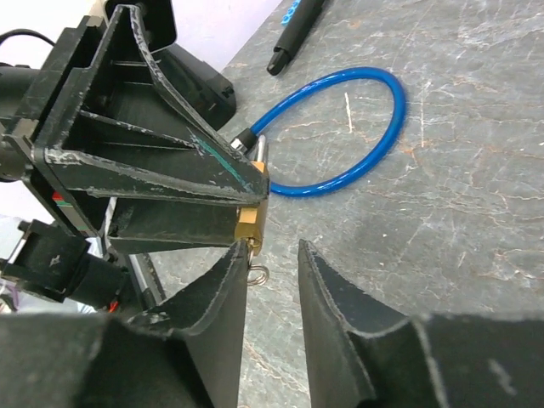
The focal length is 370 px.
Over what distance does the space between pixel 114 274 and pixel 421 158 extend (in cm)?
41.1

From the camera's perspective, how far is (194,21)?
0.710 meters

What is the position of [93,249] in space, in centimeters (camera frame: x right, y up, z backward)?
(-29.2, -7.5, -60.3)

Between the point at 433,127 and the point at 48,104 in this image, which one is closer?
the point at 48,104

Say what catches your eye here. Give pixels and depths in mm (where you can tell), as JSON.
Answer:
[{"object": "key", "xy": [257, 270]}, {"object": "table", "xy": [470, 170], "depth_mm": 295}]

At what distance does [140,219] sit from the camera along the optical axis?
187mm

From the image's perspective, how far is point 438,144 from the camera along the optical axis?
325 millimetres

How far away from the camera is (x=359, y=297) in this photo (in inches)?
3.45

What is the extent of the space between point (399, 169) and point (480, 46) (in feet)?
0.489

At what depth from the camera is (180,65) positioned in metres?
0.533

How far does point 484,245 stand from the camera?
260mm

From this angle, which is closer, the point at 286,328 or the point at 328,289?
the point at 328,289

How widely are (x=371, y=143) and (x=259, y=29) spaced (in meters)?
0.437

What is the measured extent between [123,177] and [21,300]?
0.769 m

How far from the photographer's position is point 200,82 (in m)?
0.553

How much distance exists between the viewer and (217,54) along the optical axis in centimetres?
75.7

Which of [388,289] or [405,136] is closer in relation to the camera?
[388,289]

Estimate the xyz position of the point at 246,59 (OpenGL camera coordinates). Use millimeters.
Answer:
(-47, 263, -666)
